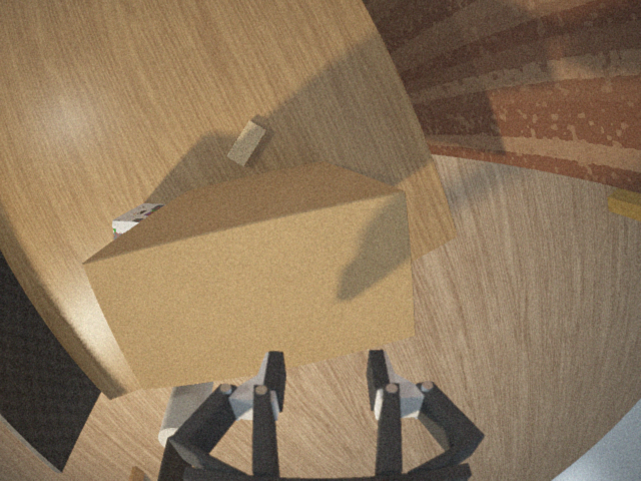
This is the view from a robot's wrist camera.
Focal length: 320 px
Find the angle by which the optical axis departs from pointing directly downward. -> 19°
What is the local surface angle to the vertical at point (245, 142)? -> 90°
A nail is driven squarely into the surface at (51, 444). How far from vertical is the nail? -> 90°
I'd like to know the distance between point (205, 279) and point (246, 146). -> 25.6 centimeters
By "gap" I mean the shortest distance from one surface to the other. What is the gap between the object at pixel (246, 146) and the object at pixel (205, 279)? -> 1.3 centimeters
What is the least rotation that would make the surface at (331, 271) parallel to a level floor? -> 0°
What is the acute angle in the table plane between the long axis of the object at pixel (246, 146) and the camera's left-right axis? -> 56°
